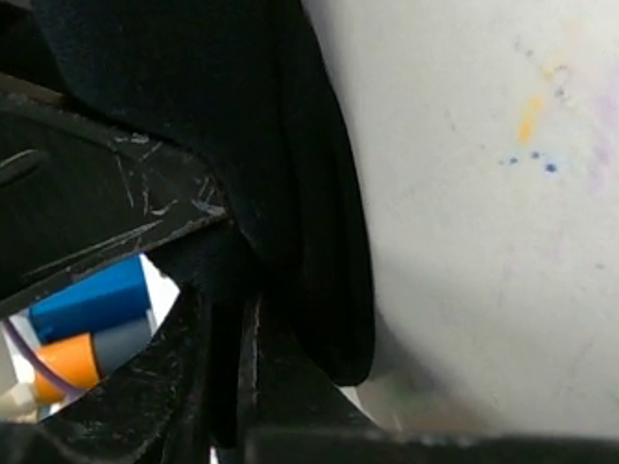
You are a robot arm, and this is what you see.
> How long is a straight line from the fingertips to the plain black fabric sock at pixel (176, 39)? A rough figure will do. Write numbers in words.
Fifty-eight millimetres
